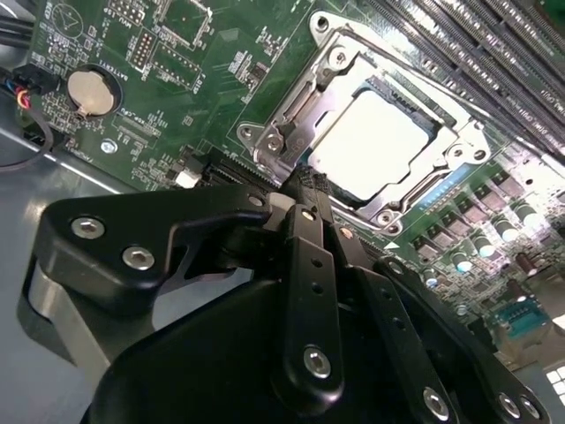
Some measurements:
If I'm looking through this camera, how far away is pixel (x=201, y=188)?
Roughly 10.3 cm
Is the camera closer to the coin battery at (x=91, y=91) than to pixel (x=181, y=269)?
Nope
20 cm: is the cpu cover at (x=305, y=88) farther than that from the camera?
Nope
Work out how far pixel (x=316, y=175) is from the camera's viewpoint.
Roughly 16.0 cm
